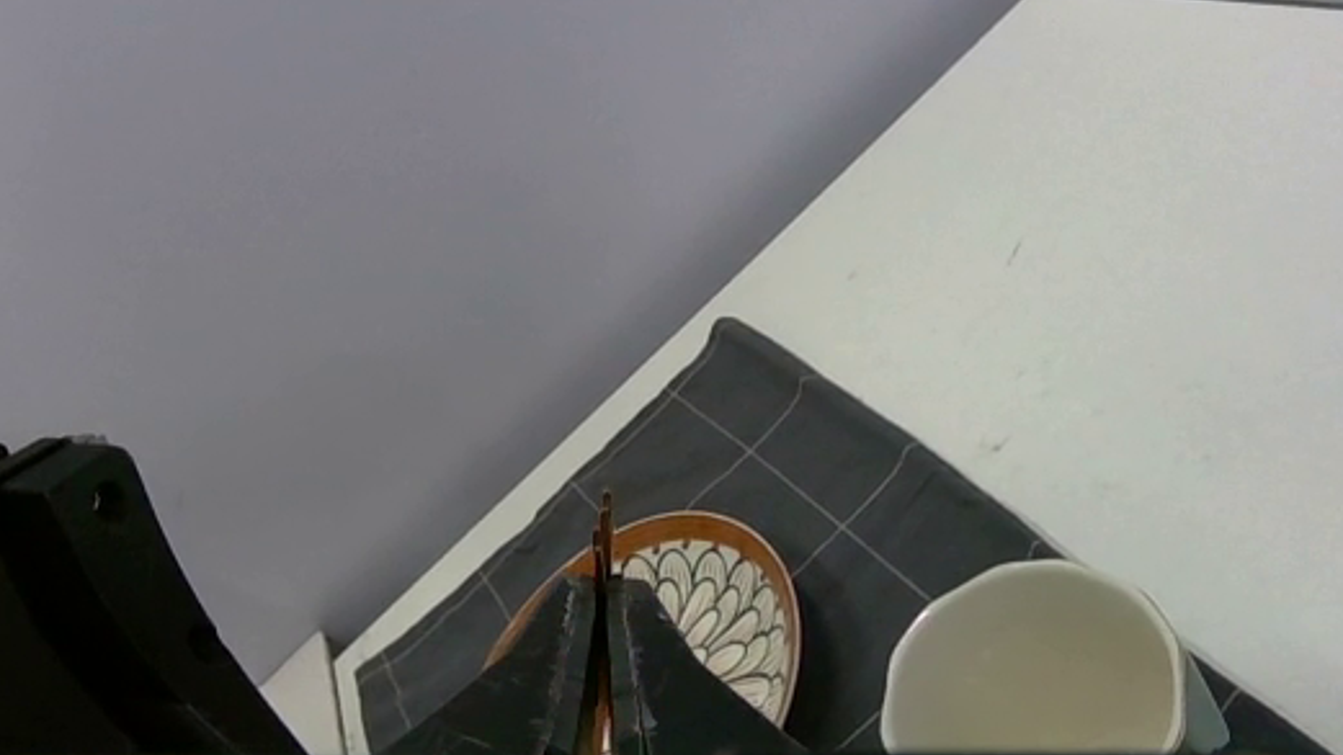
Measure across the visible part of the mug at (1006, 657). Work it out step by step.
Physical size ~ 8.0 cm
Opposite edges: (893, 657), (1187, 657)
Size in pixels = 1187 - 893 = 294 px
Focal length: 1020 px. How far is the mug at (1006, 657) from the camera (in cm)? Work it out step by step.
Distance from the camera = focal length * physical size / size in pixels = 1020 * 8.0 / 294 = 27.8 cm
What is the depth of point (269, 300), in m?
0.671
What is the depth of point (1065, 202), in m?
0.550
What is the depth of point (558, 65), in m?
0.664
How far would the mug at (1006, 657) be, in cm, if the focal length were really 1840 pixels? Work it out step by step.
Distance from the camera = focal length * physical size / size in pixels = 1840 * 8.0 / 294 = 50.1 cm
